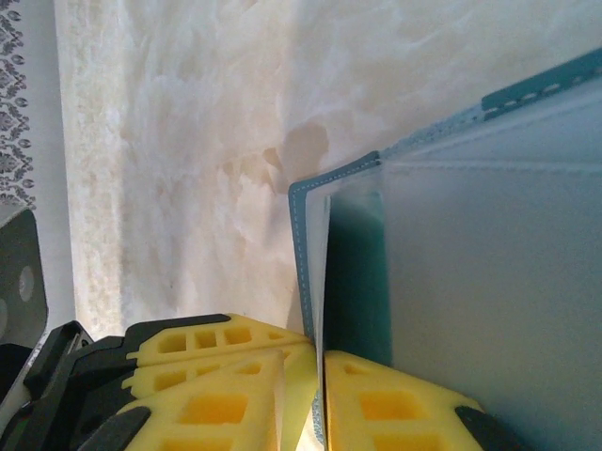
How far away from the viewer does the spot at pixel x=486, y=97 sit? The spot at pixel x=486, y=97 sits about 9 centimetres away.
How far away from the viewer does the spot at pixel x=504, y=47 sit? The spot at pixel x=504, y=47 sits about 9 centimetres away.
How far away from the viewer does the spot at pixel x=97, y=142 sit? The spot at pixel x=97, y=142 sits about 38 centimetres away.
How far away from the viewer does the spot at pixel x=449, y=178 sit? The spot at pixel x=449, y=178 sits about 10 centimetres away.
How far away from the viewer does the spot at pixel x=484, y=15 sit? The spot at pixel x=484, y=15 sits about 9 centimetres away.
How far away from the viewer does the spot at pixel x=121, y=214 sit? The spot at pixel x=121, y=214 sits about 34 centimetres away.
